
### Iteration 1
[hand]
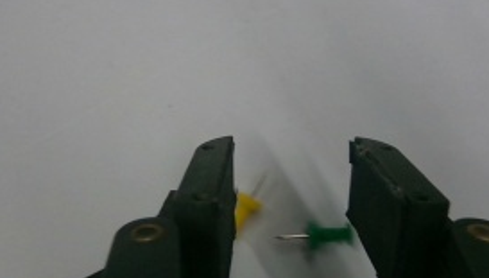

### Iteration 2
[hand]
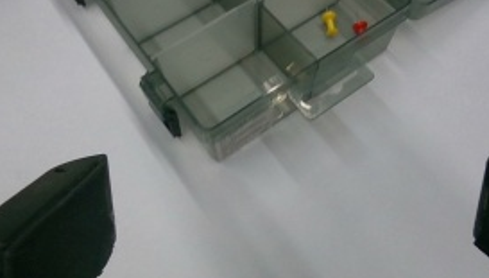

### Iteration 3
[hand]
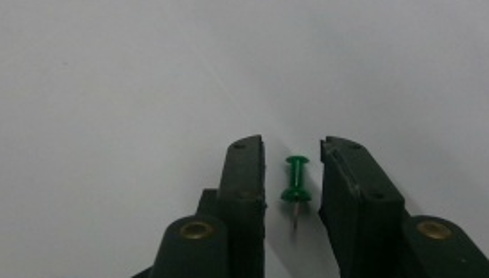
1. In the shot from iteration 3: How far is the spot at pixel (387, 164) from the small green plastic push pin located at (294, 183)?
approximately 1.2 inches
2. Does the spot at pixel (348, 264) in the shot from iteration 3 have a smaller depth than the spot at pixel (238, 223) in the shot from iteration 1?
yes
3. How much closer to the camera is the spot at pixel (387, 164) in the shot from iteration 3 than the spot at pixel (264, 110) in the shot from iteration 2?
2.4 inches
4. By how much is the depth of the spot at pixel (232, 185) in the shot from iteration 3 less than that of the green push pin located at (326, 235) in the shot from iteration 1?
1.5 inches
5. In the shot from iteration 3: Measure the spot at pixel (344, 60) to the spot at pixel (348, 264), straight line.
approximately 3.0 inches
